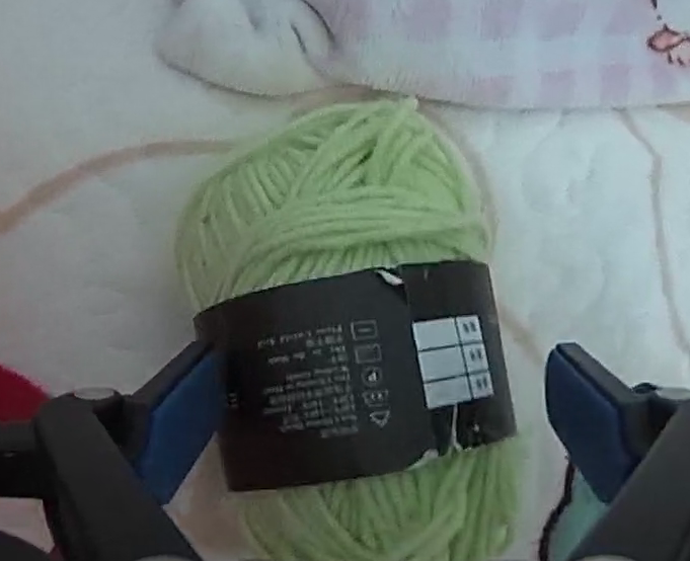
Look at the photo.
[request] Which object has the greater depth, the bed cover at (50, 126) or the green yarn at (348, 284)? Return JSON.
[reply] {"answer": "bed cover"}
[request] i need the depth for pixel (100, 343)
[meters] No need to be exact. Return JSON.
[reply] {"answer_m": 0.21}
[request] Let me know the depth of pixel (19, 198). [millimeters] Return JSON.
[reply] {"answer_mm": 207}
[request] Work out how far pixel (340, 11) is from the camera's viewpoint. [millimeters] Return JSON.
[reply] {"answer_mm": 214}
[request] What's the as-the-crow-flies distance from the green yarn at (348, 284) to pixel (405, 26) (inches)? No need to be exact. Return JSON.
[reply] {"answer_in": 4}
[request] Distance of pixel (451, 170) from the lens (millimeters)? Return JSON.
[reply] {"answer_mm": 178}
